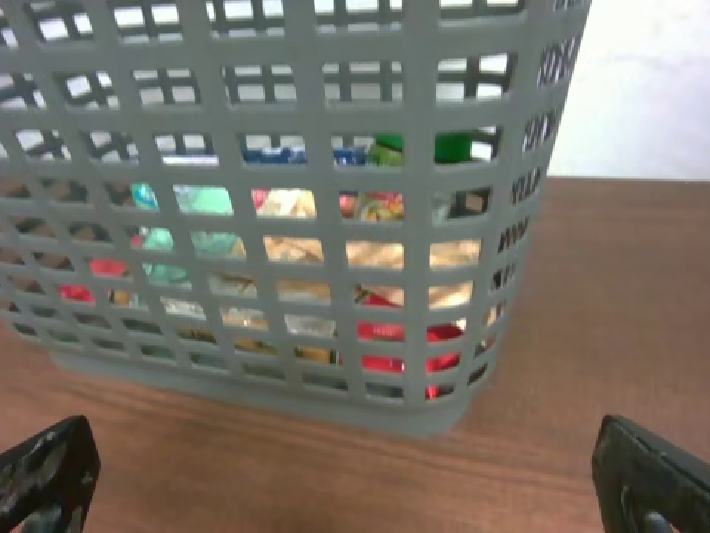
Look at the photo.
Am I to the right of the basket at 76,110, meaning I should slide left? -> Yes
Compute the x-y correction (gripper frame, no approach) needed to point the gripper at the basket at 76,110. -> Left: 10.5cm, up: 4.9cm
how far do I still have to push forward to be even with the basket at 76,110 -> 11.8cm
